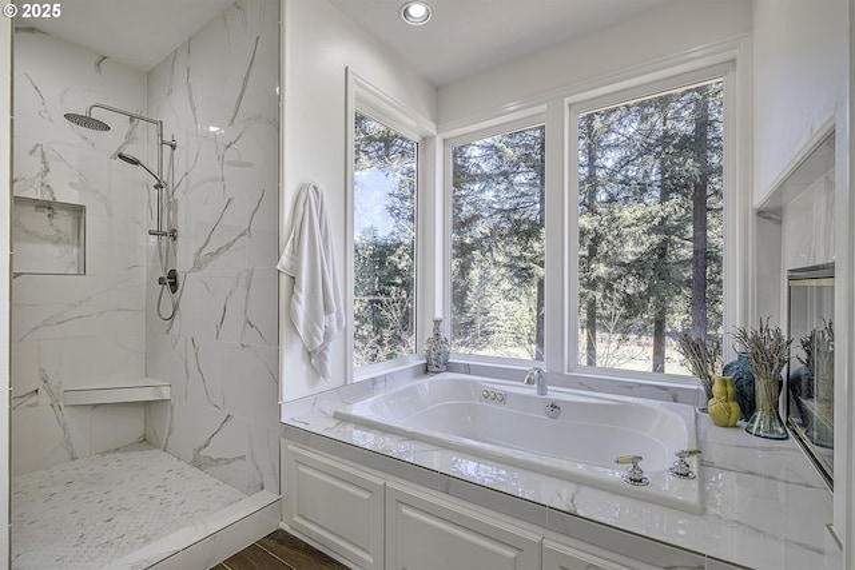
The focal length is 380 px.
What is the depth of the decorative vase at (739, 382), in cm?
175.5
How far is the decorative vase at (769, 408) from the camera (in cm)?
158.2
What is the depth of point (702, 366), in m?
1.899
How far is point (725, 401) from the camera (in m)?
1.733
